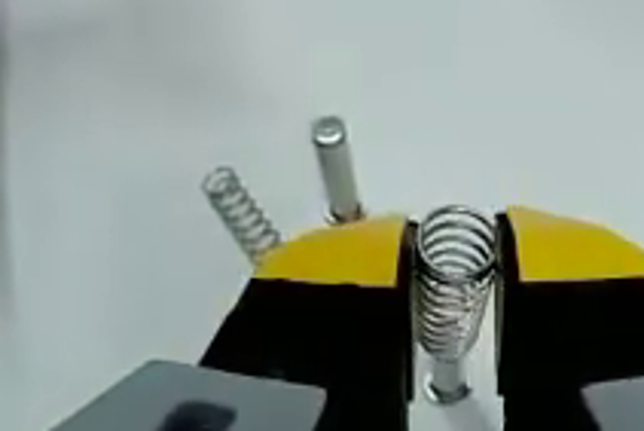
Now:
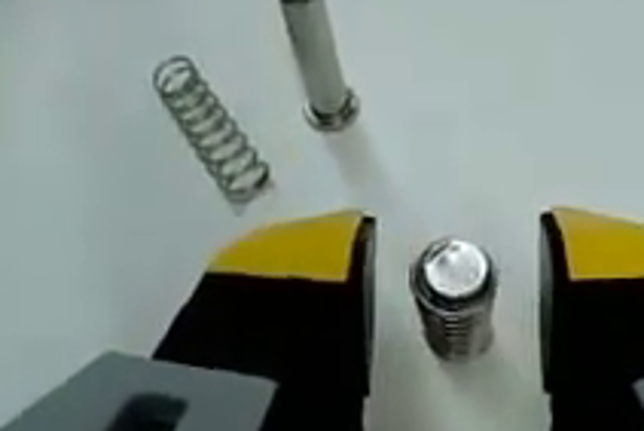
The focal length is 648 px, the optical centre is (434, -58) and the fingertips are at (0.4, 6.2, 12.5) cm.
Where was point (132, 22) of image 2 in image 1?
[175, 129]
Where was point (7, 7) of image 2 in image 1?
[56, 105]
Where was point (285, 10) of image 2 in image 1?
[317, 150]
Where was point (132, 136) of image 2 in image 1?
[182, 226]
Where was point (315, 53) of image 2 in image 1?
[339, 178]
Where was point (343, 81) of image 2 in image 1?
[356, 198]
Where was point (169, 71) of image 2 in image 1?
[215, 179]
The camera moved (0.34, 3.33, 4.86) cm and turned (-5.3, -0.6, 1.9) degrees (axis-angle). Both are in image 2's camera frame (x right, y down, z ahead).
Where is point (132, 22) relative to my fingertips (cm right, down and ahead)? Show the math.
In image 1: (175, 129)
Lens distortion: significant, but it mostly cancels in the depth
Without the rotation = (175, 129) rotated by (5.3, 0.6, -1.9) degrees = (194, 73)
Parallax in x = 194 - 132 = 62 px
Pixels from centre = 194 - 434 = -240 px
Depth = (focal length * move right - pixels from centre * move ahead) / parallax = (648 * 0.34 - (-240) * 4.86) / 62 = (220.32 - (-1166.4)) / 62 = 1386.72 / 62 = 22.4 cm
Right of the camera ~ -11.4 cm
Down from the camera ~ 3.0 cm
Offset = (right, down, depth) - fingertips = (-11.4, 3.0, 22.4) - (0.4, 6.2, 12.5) = (-11.8, -3.2, 9.9) cm
Would closing now pinch that exact spot? no
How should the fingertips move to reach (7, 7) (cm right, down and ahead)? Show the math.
In image 1: (56, 105)
Lens distortion: too large to triangulate
Estimated depth ~ 23.1 cm
Right of the camera ~ -18.1 cm
Down from the camera ~ 2.8 cm
Offset = (right, down, depth) - fingertips = (-18.1, 2.8, 23.1) - (0.4, 6.2, 12.5) = (-18.5, -3.4, 10.6) cm
Would closing now pinch that exact spot? no
